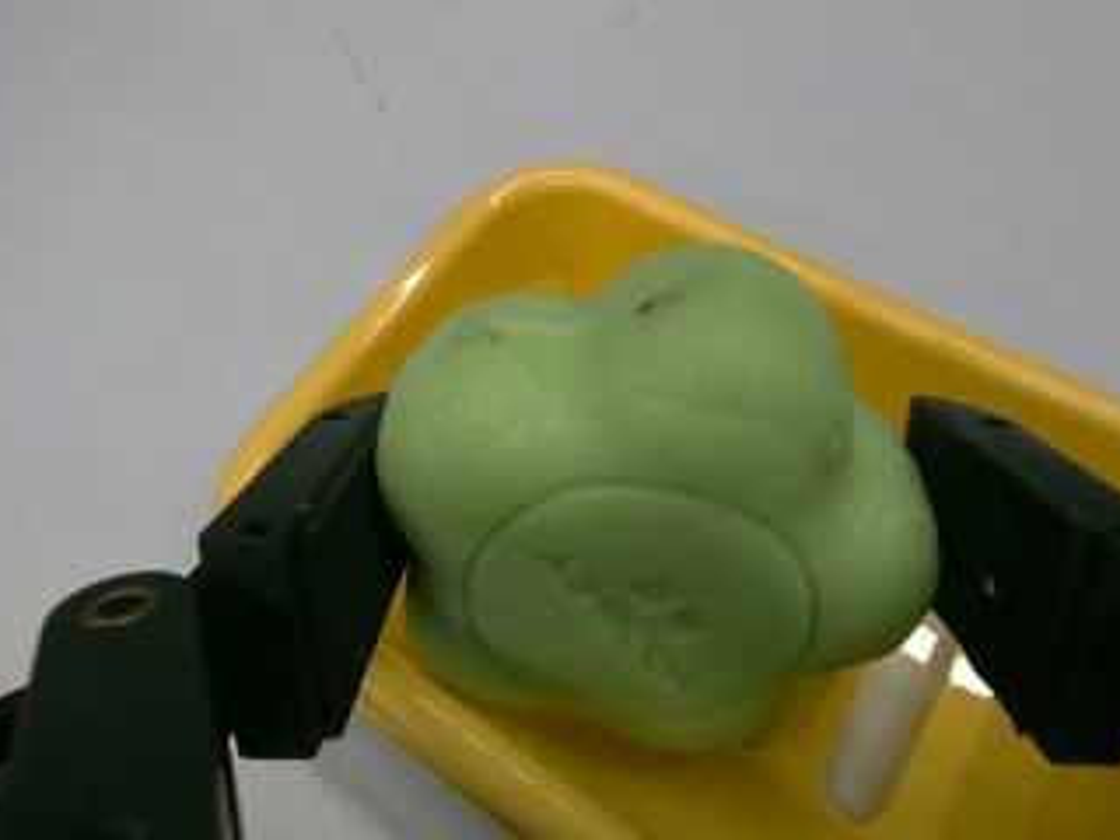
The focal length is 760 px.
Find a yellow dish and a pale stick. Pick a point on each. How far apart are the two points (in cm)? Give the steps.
Yellow dish: pixel (547, 218), depth ≈ 13.5 cm
Pale stick: pixel (876, 736), depth ≈ 11.6 cm
Difference in the image plane ≈ 9.9 cm
Depth difference = 13.5 - 11.6 = 1.9 cm
Straight-line distance = sqrt(difference in the image plane^2 + depth difference^2) = sqrt(9.9^2 + 1.9^2) = 10.1 cm
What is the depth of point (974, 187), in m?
0.174
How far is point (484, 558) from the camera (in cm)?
7.3
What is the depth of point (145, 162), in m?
0.191
